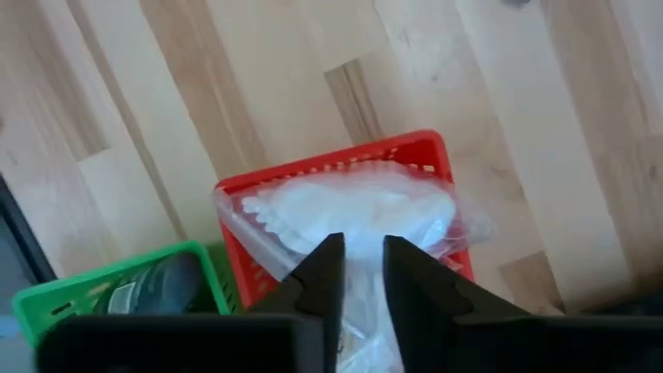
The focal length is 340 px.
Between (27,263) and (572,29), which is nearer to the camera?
(572,29)

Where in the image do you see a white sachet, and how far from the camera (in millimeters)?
(352,211), 141 millimeters

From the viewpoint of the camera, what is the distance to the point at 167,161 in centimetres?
22.1

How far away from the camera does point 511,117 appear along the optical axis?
204 millimetres

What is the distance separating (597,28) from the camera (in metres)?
0.19

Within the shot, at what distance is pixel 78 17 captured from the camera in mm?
212

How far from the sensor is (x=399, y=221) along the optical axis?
5.42 inches

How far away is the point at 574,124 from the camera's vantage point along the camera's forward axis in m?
0.20

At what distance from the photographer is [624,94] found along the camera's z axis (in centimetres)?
19.7

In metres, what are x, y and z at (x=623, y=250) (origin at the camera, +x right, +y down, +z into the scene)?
(0.183, 0.040, 0.210)

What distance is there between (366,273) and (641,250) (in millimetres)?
196

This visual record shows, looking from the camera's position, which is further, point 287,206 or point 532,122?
point 532,122

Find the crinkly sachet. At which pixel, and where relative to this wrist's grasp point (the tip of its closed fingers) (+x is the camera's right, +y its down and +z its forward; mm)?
[356, 271], offset (-1, 15, 25)

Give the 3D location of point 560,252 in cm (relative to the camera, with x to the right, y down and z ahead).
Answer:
(14.6, 4.2, 21.3)

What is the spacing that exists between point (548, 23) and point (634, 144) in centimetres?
9.0

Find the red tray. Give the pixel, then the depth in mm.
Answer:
(419, 145), 158 mm

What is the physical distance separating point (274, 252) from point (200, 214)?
105 mm

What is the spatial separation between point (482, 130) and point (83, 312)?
26.6cm

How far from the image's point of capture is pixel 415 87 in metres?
0.20

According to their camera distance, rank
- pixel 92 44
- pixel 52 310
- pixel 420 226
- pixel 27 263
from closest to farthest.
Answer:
1. pixel 420 226
2. pixel 52 310
3. pixel 92 44
4. pixel 27 263
